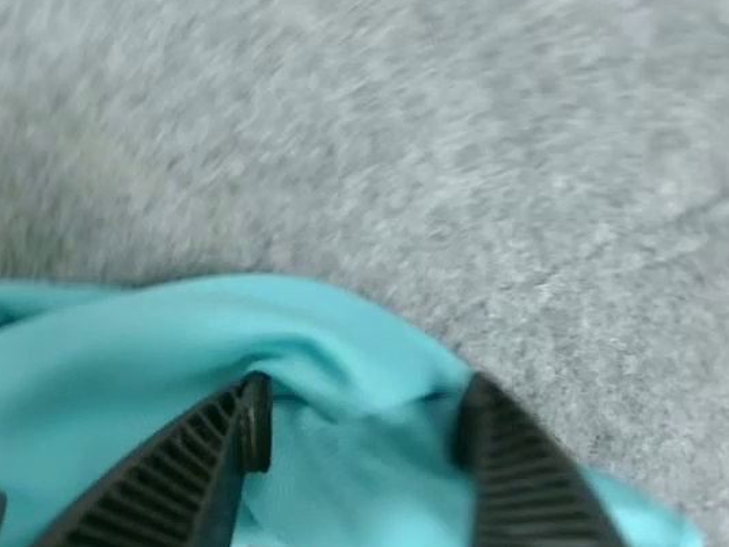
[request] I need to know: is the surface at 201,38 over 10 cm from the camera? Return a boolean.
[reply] True
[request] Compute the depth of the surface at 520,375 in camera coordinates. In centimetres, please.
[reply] Estimated at 16.2 cm.
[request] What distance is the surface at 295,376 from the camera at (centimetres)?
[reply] Maybe 14.1 cm.
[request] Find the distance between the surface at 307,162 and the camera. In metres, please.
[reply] Looks like 0.179 m.
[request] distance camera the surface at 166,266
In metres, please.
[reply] Roughly 0.183 m.
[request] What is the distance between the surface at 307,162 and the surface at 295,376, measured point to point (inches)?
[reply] Looks like 2.7 in.
